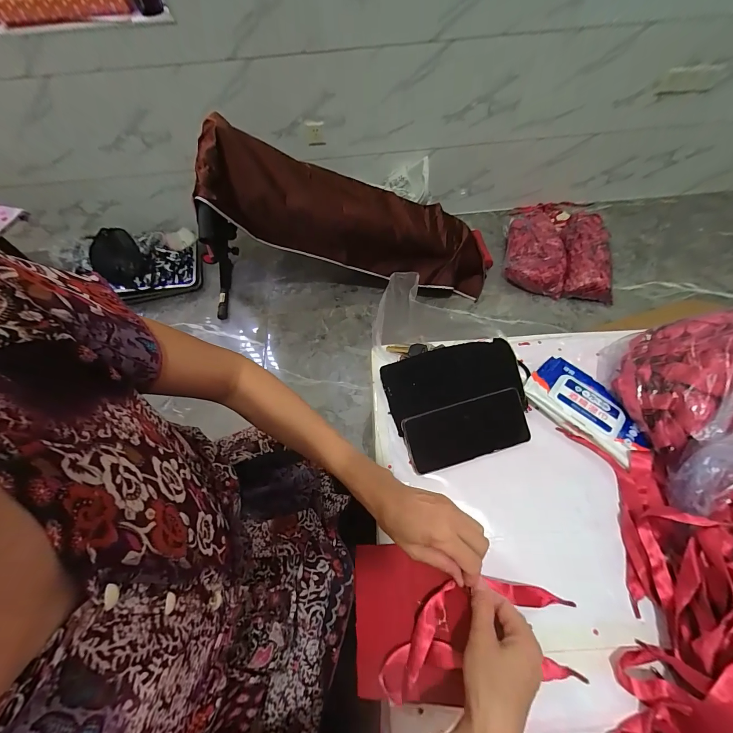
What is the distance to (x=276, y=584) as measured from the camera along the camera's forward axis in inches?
15.30

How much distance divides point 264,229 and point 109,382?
43.25 inches

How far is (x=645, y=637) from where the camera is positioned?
0.350 m

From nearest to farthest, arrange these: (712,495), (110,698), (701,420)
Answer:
1. (110,698)
2. (712,495)
3. (701,420)

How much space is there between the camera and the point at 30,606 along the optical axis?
0.149 meters

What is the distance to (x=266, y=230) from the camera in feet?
3.927

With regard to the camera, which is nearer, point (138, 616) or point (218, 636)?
point (138, 616)

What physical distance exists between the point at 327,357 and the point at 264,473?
105.6 centimetres

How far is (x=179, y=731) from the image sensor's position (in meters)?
0.236

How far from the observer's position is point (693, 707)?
295 millimetres

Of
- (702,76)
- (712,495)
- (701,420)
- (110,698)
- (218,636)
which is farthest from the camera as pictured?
(702,76)

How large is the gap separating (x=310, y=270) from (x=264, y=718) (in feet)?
5.172

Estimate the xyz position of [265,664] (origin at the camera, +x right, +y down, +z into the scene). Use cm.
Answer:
(-11.4, 33.6, 37.1)

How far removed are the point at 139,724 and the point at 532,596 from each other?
1.210 ft

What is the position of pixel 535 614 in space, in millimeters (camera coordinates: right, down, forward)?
(185, 271, 361)

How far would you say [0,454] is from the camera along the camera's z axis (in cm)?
15.7

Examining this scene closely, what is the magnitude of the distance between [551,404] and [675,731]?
1.062 ft

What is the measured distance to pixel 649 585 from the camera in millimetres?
368

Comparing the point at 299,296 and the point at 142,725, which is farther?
the point at 299,296

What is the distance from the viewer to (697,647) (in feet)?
1.022

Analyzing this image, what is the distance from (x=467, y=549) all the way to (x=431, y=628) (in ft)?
0.336

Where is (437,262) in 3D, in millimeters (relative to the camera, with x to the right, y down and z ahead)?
(300, -444, 1400)
